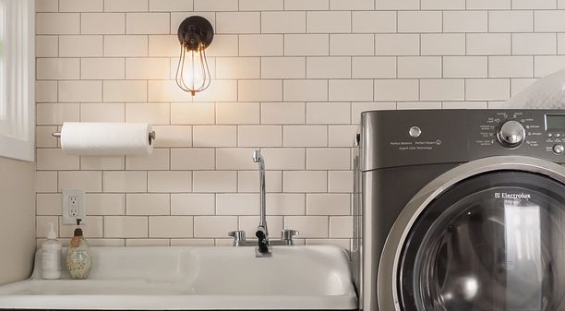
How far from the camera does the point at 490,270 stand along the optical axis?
5.08 feet

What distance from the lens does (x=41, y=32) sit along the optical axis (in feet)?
8.27

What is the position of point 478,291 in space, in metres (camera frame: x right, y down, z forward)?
(0.49, 0.34, 1.55)

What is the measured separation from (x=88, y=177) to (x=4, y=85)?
1.48 feet

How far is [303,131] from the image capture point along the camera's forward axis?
8.08 feet

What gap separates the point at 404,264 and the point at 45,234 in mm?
1515

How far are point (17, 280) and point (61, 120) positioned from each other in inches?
24.5

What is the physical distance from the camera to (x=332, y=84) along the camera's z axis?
247cm

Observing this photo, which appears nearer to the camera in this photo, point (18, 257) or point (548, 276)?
point (548, 276)

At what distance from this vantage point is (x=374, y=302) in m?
1.59

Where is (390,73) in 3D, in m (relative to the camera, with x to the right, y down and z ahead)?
(0.43, -0.32, 2.46)

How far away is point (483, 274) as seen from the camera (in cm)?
155

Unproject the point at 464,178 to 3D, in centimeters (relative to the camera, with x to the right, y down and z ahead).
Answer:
(46, 6, 157)

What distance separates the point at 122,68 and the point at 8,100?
0.43 metres

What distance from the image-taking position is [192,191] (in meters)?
2.47

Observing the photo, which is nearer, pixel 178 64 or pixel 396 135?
pixel 396 135

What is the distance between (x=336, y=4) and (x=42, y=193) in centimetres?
137

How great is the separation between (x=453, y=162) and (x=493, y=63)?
40.6 inches

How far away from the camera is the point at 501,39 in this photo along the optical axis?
8.04 ft

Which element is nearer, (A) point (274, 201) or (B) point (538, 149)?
(B) point (538, 149)

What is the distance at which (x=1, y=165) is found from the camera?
2.21 meters
